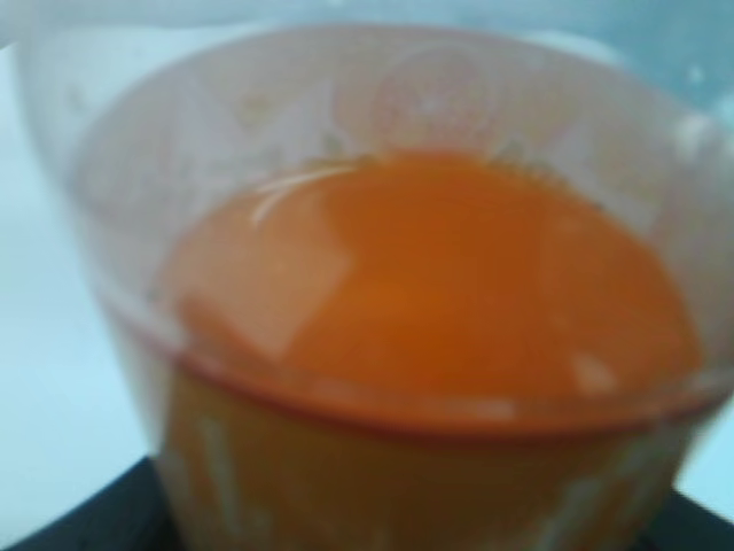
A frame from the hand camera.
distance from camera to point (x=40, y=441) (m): 0.20
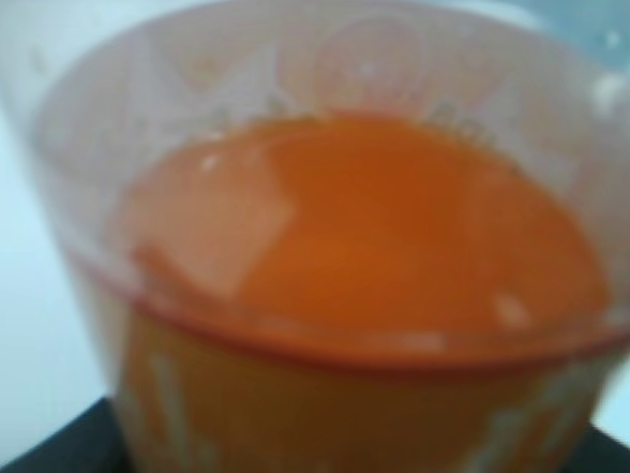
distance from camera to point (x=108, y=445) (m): 0.08
